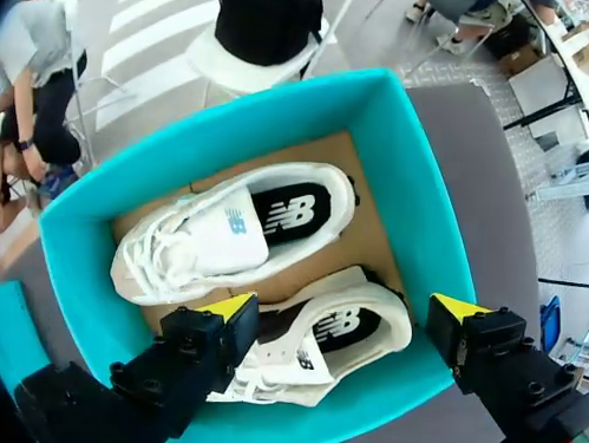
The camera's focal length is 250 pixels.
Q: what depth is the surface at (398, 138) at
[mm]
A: 197 mm
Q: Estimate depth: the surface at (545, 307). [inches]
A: 42.9 in
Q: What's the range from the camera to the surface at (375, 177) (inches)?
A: 10.8 in
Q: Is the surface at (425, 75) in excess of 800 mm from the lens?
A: yes
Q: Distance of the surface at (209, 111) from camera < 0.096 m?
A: no
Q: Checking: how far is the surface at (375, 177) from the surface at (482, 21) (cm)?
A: 130.1 cm
